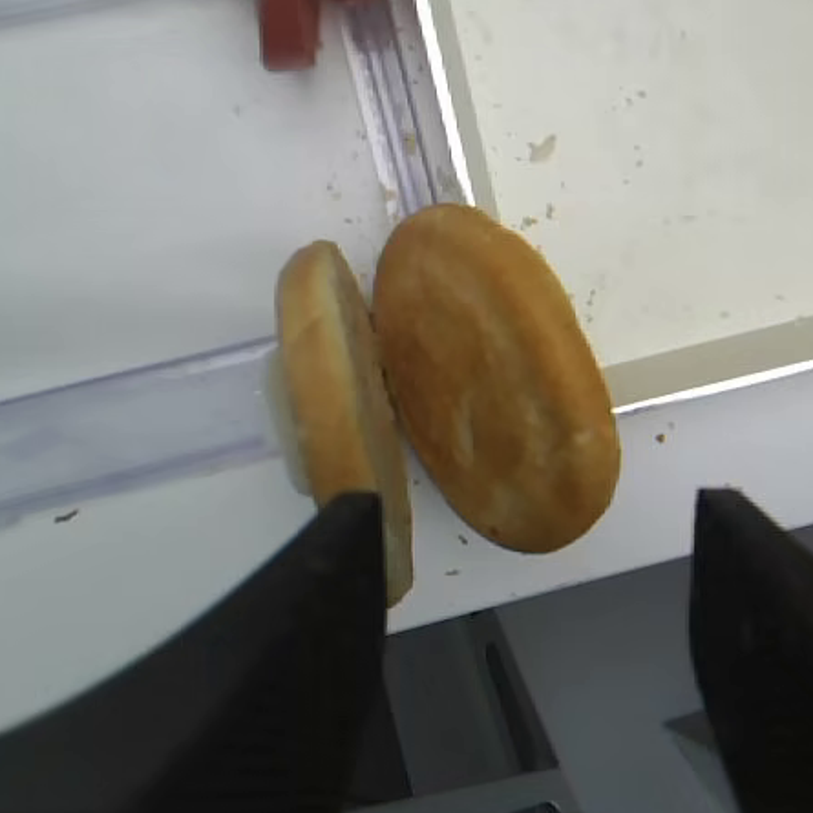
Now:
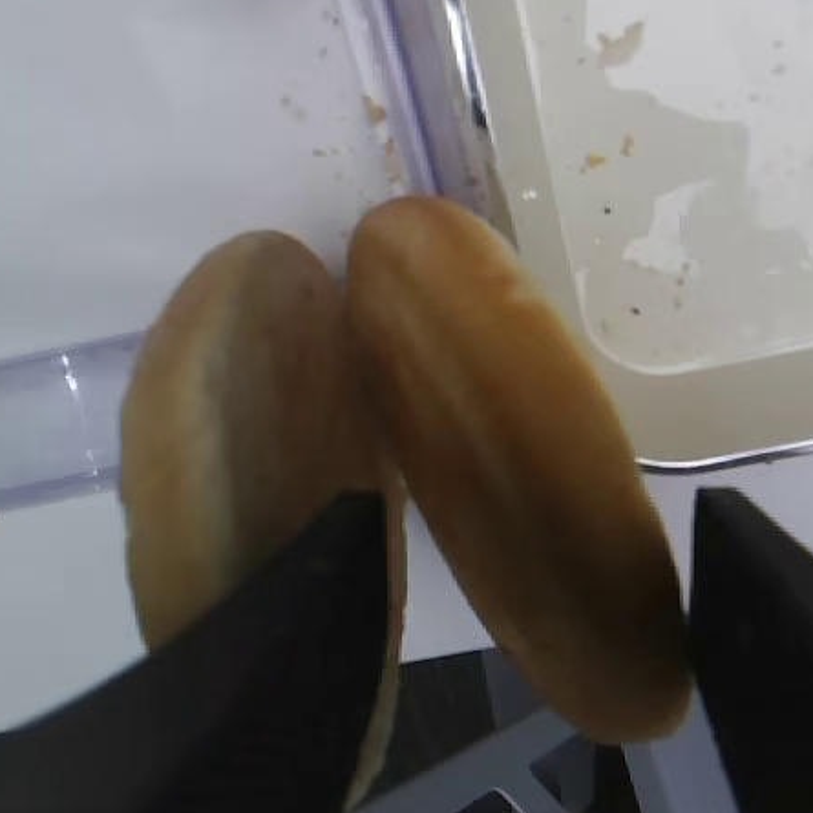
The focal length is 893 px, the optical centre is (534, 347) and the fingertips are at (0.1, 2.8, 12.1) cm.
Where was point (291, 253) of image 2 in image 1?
[345, 259]
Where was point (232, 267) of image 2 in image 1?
[323, 251]
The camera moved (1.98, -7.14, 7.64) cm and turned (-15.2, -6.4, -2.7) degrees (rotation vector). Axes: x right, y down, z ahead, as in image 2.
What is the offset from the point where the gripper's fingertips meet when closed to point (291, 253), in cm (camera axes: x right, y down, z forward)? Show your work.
Match in image 1: (345, 259)
Lens distortion: small
Corrected for the turn = (345, 259) rotated by (15.2, 6.4, 2.7) degrees = (449, 4)
Parallax in y = 4 - 253 = -249 px
Pixels from centre = 4 - 347 = -343 px
Depth = (focal length × move down - pixels from centre × move ahead) / parallax = (893 × (-7.14) - (-343) × 7.64) / (-249) = (-6376.02 - (-2620.52)) / (-249) = -3755.5 / (-249) = 15.1 cm
Right of the camera = (x - centre x) × depth / focal length = (291 - 534) × 15.1 / 893 = -4.1 cm
Down from the camera = (y - centre y) × depth / focal length = (253 - 347) × 15.1 / 893 = -1.6 cm
Offset = (right, down, depth) - fingertips = (-4.1, -1.6, 15.1) - (0.1, 2.8, 12.1) = (-4.2, -4.4, 3.0) cm
Would the fingertips close on that exact spot? no
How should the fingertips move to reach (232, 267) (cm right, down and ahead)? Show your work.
Match in image 1: (323, 251)
Lens distortion: small
Corrected for the turn = (323, 251) rotated by (15.2, 6.4, 2.7) degrees = (427, -6)
Parallax in y = -6 - 267 = -273 px
Pixels from centre = -6 - 347 = -353 px
Depth = (focal length × move down - pixels from centre × move ahead) / parallax = (893 × (-7.14) - (-353) × 7.64) / (-273) = (-6376.02 - (-2696.92)) / (-273) = -3679.1 / (-273) = 13.5 cm
Right of the camera = (x - centre x) × depth / focal length = (232 - 534) × 13.5 / 893 = -4.6 cm
Down from the camera = (y - centre y) × depth / focal length = (267 - 347) × 13.5 / 893 = -1.2 cm
Offset = (right, down, depth) - fingertips = (-4.6, -1.2, 13.5) - (0.1, 2.8, 12.1) = (-4.7, -4.0, 1.4) cm
Would the fingertips close on that exact spot? no
